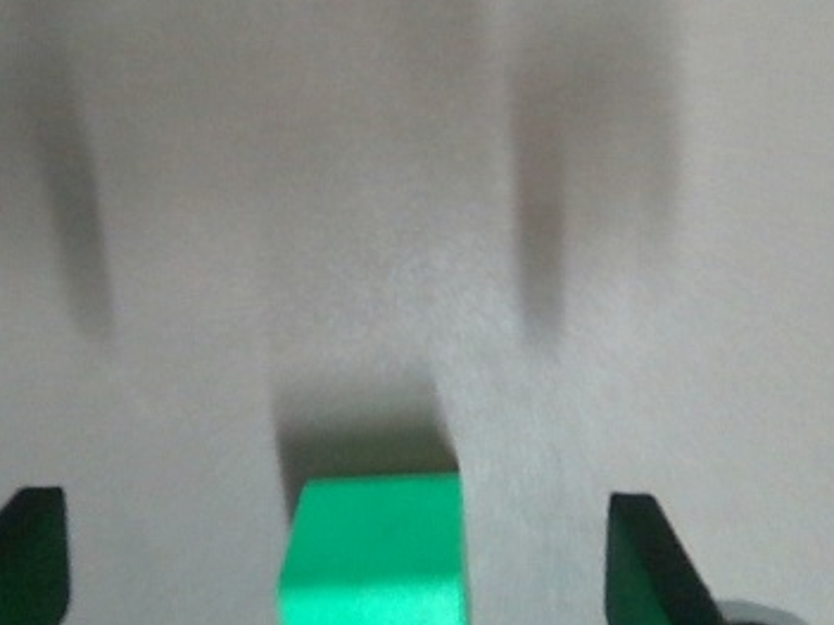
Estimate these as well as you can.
| the green cube at x=378, y=609 above/below tool axis (wrist cam) | Down by 1.1 cm. |
| left/right shift for the green cube at x=378, y=609 | Right by 0.7 cm. |
